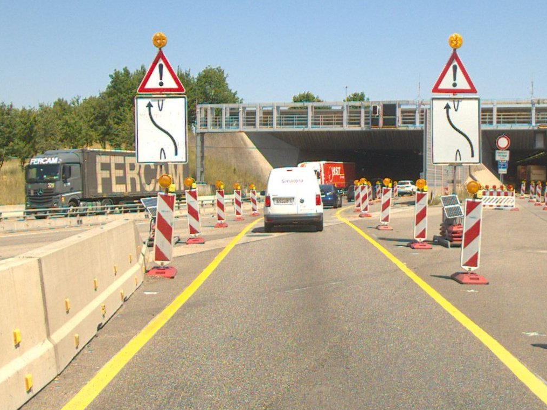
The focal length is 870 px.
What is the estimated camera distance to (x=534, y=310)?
35.1 ft

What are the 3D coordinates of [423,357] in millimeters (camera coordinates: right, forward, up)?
(1351, 7816, -1312)

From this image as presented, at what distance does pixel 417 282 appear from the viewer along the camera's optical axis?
44.1 feet

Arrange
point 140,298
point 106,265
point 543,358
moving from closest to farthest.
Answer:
point 543,358
point 106,265
point 140,298

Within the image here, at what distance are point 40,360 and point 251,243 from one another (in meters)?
14.8

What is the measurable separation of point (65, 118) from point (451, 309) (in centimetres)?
7340

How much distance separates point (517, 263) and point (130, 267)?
27.1 ft

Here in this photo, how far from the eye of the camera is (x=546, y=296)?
12025mm

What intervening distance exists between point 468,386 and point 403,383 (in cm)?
54

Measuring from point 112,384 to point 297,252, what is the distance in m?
12.0

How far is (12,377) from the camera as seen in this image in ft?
19.0

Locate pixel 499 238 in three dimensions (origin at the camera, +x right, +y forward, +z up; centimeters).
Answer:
(613, 2336, -89)

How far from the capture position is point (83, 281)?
8.34 meters

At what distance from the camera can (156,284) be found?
513 inches

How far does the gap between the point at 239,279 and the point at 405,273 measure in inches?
115

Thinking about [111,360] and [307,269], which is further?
[307,269]

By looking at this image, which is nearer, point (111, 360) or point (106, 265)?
point (111, 360)

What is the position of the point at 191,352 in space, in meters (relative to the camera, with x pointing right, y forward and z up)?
(-0.74, 8.02, -1.28)

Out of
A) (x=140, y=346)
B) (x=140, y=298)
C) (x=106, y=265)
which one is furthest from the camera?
(x=140, y=298)

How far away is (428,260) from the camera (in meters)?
17.3

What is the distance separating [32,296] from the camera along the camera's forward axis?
653cm

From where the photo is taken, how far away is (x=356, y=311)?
10.5 meters

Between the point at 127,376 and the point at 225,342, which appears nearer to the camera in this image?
the point at 127,376
